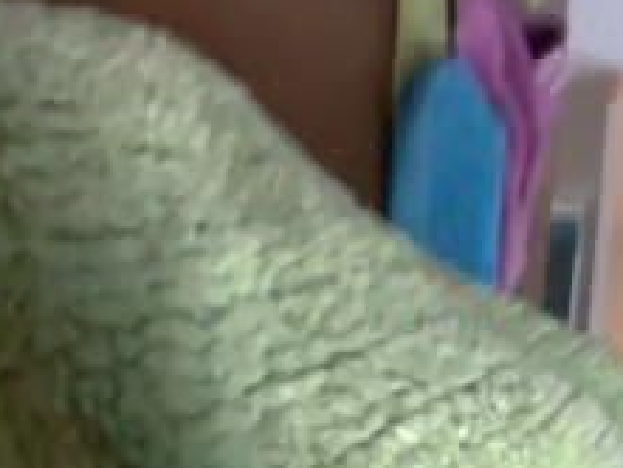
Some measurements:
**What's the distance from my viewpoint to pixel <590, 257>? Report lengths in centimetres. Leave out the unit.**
137.1

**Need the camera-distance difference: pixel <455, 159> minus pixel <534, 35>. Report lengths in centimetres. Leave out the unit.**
-9.8

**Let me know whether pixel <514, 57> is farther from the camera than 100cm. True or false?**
False

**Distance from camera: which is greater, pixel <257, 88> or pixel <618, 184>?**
pixel <618, 184>

